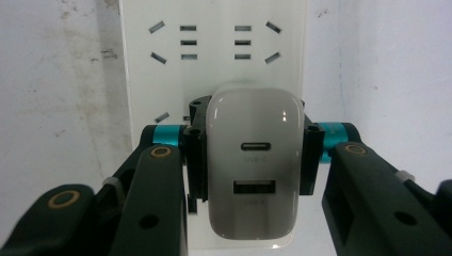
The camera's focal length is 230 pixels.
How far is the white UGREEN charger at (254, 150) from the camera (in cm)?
9.0
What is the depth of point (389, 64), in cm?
14.1
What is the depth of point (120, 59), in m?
0.136
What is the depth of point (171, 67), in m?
0.110
